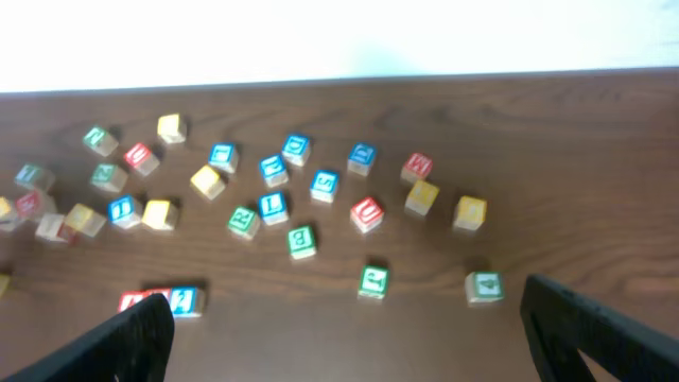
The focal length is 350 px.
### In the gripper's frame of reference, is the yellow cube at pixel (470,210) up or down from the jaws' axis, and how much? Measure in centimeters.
down 13.2

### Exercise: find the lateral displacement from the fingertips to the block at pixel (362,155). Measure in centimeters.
right 3.3

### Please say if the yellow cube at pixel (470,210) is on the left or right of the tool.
right

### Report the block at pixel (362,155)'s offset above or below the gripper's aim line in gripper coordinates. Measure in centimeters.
down 8.3

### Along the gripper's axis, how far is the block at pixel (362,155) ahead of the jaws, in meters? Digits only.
0.378

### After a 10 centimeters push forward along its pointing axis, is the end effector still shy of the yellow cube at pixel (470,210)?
Yes

